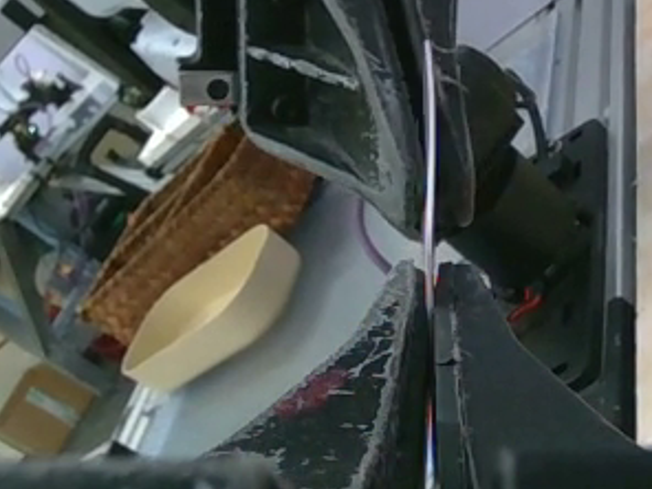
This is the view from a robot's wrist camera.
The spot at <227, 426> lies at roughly 29 inches from the camera.
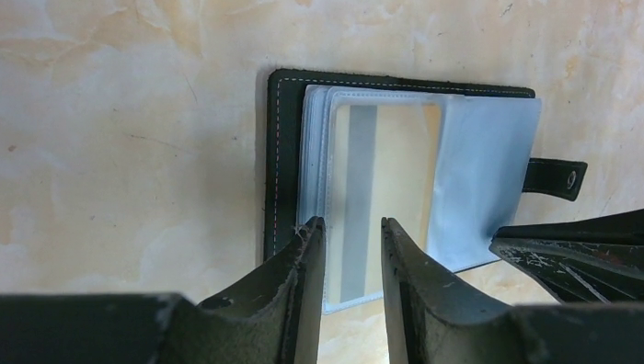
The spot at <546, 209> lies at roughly 10 inches from the camera.
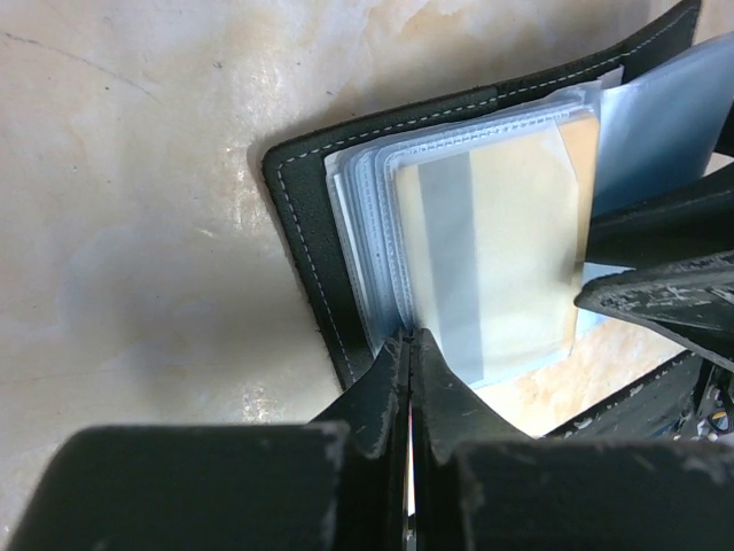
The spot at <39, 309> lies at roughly 4 inches from the camera.
